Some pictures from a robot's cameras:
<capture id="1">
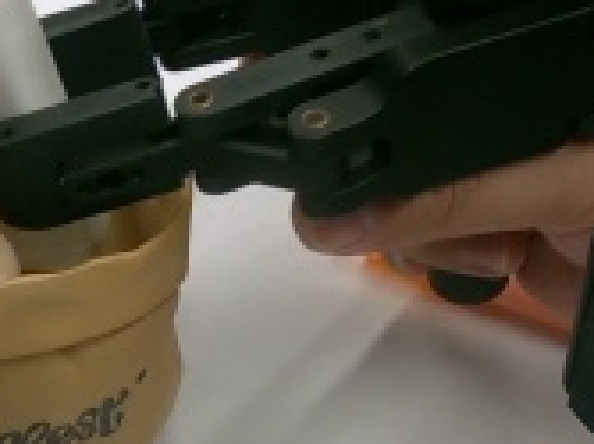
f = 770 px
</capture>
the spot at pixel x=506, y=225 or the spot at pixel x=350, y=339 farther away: the spot at pixel x=350, y=339
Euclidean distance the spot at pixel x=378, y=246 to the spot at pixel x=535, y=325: 128 mm
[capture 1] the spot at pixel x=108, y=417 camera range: 172 mm
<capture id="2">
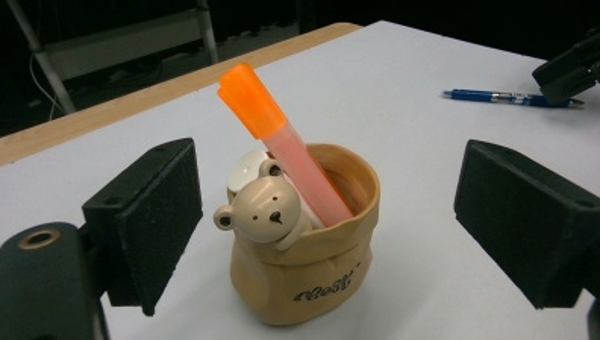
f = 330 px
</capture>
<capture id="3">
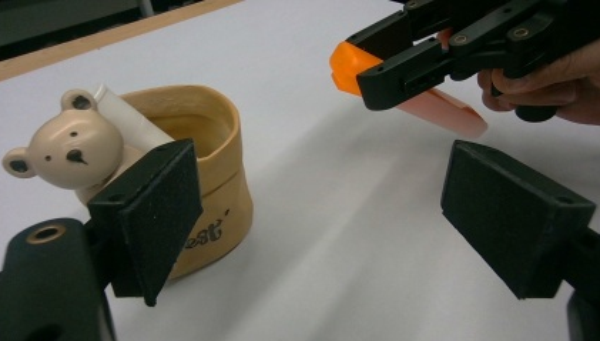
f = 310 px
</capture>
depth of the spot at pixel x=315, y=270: 176 mm
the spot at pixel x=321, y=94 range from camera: 303 mm
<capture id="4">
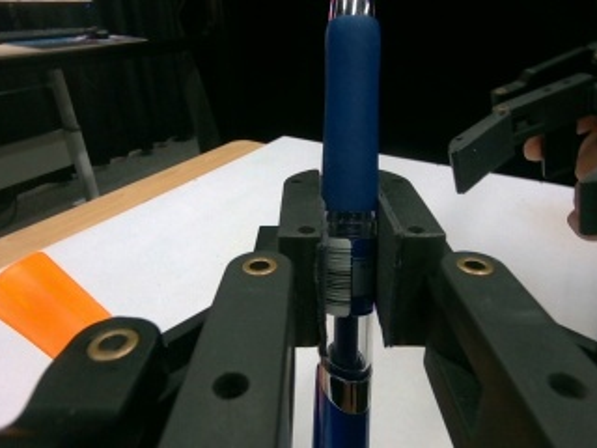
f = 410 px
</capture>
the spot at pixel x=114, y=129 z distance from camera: 2279 mm
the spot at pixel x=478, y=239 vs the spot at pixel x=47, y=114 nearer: the spot at pixel x=478, y=239
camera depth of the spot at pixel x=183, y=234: 401 mm
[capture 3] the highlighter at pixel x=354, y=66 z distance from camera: 154 mm
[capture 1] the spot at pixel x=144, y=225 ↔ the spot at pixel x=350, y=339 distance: 102 mm
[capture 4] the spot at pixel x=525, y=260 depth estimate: 343 mm
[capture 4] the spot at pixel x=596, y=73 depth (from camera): 195 mm
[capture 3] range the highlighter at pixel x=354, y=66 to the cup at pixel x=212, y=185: 90 mm
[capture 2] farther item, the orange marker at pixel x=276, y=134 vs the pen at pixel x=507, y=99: the pen
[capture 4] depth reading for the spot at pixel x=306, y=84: 1150 mm
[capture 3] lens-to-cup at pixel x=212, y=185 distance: 137 mm
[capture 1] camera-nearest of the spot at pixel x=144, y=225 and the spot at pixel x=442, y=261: the spot at pixel x=144, y=225
